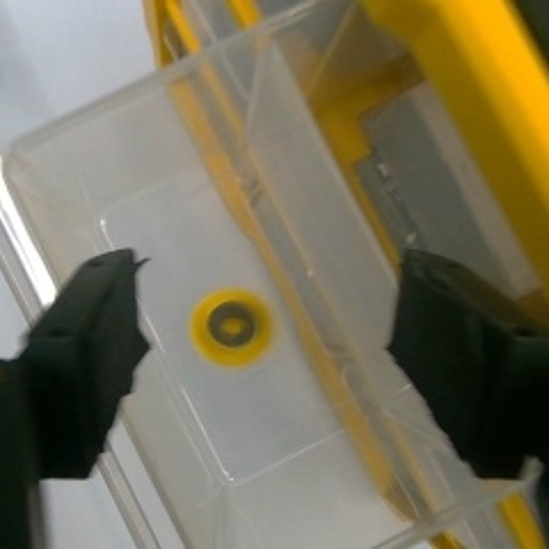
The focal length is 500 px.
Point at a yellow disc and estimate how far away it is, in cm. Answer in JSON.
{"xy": [229, 325], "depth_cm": 39.9}
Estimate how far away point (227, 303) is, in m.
0.400
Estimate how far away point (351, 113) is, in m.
0.193
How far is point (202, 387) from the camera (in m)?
0.396
